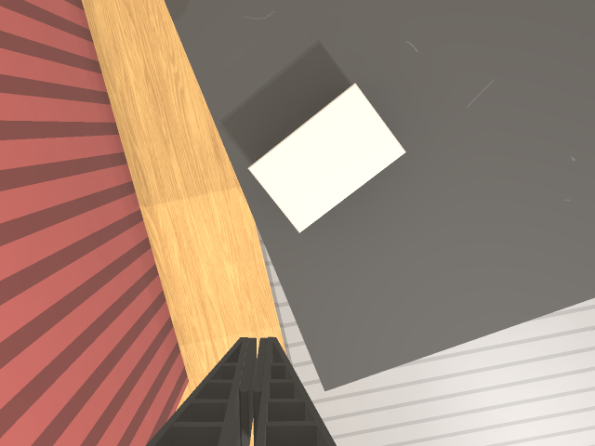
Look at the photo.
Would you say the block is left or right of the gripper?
Right

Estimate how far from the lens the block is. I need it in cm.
Roughly 19.2 cm

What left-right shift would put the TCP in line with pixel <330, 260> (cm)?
2.8 cm right

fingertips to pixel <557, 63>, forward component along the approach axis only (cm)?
Roughly 6.8 cm

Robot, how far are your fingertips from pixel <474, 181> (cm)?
Roughly 12.4 cm

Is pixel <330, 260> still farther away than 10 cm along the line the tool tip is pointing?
No

